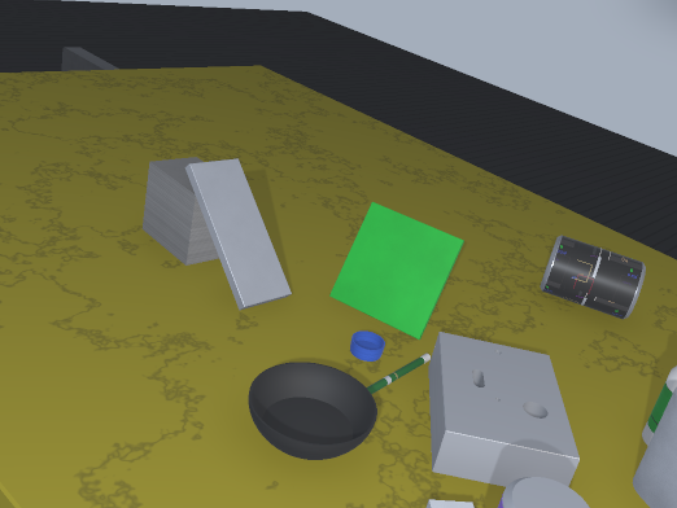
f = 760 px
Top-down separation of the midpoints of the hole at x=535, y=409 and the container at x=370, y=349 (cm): 17.4
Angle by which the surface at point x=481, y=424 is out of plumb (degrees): 90
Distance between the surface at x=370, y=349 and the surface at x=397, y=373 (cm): 4.6
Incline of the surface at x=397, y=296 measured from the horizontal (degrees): 62
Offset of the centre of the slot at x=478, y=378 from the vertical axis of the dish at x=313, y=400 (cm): 15.3
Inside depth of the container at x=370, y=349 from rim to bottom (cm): 1.0
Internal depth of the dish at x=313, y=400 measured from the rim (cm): 2.6
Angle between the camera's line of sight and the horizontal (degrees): 26
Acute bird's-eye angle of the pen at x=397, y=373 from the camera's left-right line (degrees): 49
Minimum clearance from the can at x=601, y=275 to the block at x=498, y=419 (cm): 19.7
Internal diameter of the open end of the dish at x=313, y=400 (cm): 10.1
